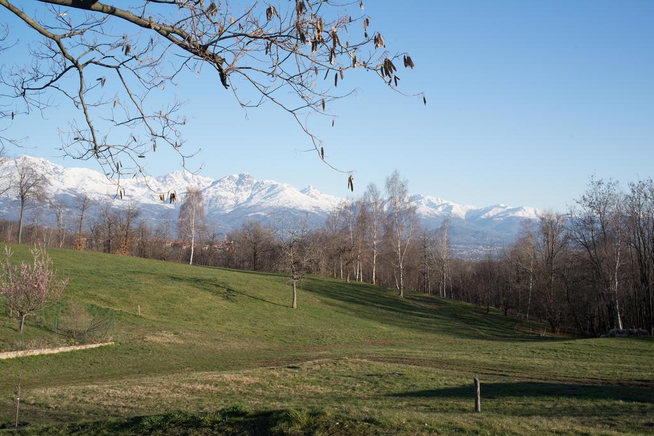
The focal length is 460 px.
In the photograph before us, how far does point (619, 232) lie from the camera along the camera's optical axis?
154 ft

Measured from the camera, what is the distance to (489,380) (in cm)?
1914

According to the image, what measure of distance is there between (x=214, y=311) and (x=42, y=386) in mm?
22699

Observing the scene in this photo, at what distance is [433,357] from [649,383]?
10.6 m

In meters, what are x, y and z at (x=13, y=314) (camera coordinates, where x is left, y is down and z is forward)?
(17.56, 5.40, 25.95)

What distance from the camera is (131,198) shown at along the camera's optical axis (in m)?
8.35

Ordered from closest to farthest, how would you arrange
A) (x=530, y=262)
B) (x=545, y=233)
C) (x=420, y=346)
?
1. (x=420, y=346)
2. (x=545, y=233)
3. (x=530, y=262)

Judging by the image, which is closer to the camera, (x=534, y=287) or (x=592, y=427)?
(x=592, y=427)

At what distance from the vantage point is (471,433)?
7.68m

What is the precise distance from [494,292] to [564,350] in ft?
156

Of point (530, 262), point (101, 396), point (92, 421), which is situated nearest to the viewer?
point (92, 421)

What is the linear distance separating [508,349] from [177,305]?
87.8ft

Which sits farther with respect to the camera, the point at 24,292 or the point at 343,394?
the point at 24,292

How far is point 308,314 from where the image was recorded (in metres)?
44.6

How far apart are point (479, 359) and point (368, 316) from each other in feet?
75.2

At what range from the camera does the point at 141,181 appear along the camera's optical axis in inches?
267

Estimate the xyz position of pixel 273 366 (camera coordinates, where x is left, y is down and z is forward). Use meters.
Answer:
(2.74, 7.63, 23.88)

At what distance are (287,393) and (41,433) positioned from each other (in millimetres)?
8722

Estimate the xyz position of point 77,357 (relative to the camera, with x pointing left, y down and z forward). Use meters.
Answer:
(12.88, 7.22, 23.95)

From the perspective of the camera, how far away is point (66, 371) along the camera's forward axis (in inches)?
850

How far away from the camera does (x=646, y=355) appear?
2964cm

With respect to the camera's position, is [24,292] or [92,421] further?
[24,292]

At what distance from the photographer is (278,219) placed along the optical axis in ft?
156
